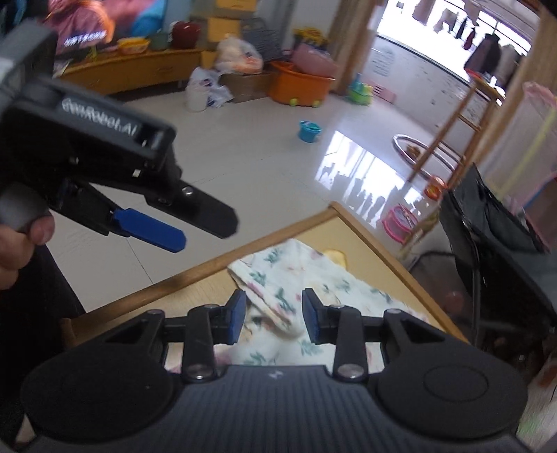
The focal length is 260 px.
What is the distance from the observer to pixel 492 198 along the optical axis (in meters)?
0.747

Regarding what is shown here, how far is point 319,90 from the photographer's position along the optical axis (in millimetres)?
1866

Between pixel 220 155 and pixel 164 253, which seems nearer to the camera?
pixel 164 253

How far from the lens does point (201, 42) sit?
1.405 meters

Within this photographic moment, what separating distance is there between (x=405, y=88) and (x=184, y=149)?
3.558m

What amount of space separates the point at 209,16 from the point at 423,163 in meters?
1.818

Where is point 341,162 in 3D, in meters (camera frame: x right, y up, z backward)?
(0.398, 0.425, -1.468)

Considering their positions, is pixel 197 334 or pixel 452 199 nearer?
pixel 197 334

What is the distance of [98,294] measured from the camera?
609 millimetres

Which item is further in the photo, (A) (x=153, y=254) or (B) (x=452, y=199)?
(A) (x=153, y=254)

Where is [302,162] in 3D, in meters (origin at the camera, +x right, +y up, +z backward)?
(0.147, 0.382, -1.340)

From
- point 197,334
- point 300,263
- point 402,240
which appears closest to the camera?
point 197,334

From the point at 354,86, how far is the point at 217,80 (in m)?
1.768

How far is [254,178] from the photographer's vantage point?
1138 millimetres

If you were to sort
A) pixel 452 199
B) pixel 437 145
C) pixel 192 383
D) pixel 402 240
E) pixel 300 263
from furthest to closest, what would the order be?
pixel 437 145, pixel 402 240, pixel 452 199, pixel 300 263, pixel 192 383

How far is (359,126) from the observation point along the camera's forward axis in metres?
2.032

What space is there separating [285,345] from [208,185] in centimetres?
91.0

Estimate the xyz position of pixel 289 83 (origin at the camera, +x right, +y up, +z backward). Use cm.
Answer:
(11.3, 113.6, -171.4)

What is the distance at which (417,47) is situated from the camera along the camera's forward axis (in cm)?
258.6

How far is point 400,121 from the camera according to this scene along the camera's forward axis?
2.699 m

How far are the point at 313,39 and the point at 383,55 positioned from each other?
1.942m

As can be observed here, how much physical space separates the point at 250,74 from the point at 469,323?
1.842 meters

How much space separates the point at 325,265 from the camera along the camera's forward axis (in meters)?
0.294
